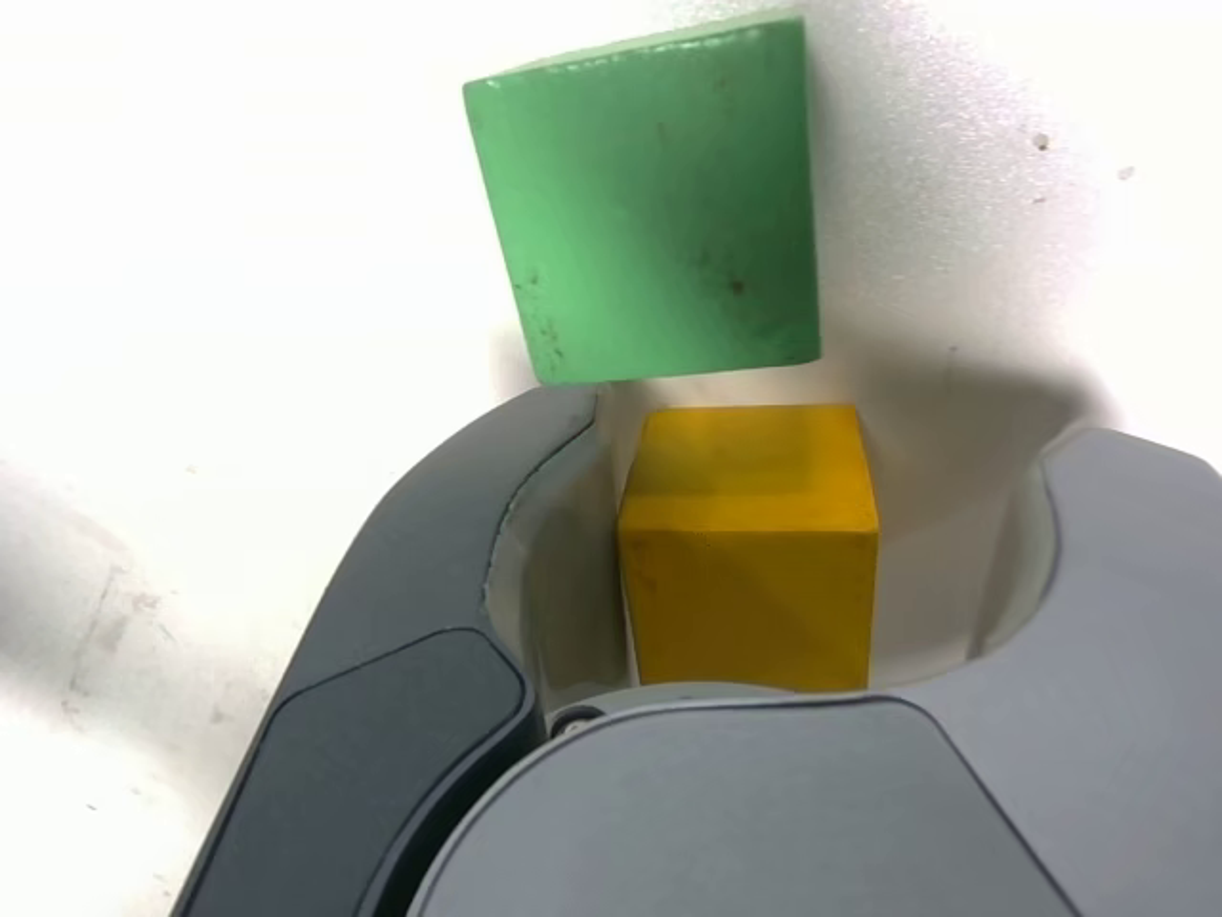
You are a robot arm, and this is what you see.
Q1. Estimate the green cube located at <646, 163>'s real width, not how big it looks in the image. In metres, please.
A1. 0.038 m

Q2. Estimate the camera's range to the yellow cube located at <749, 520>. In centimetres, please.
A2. 11.4 cm

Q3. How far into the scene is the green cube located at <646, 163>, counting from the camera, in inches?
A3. 3.5 in

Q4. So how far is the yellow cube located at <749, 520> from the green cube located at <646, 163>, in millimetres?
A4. 54 mm

